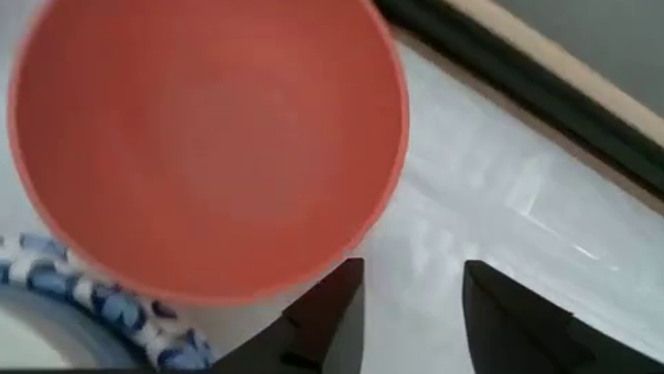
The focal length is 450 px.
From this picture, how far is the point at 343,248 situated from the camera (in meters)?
0.18

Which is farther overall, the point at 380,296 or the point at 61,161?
the point at 380,296

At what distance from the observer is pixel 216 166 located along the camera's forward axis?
240 millimetres

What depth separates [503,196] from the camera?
0.820 feet

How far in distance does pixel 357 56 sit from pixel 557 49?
0.13 m

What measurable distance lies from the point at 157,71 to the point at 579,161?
0.761 feet

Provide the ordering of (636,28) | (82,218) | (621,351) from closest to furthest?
(621,351)
(82,218)
(636,28)

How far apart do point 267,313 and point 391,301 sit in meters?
0.07

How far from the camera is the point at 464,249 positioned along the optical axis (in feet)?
0.81

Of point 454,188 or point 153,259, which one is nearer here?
point 153,259

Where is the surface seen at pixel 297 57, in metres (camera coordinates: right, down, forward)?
(-0.017, -0.065, 0.229)

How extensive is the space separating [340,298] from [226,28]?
0.18 m

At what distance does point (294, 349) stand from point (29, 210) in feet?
0.81

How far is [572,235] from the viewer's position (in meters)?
0.25

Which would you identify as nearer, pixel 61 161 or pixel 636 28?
pixel 61 161

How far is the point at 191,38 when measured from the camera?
221mm

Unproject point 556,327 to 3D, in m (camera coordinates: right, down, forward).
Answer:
(0.035, 0.022, 0.066)

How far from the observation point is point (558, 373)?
0.189 ft

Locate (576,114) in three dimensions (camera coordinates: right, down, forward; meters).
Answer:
(0.138, -0.041, 0.243)

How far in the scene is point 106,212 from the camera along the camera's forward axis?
199 millimetres

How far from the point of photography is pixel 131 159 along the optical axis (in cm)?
21.8

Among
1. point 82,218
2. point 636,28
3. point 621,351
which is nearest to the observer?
point 621,351

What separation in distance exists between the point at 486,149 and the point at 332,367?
0.21 m
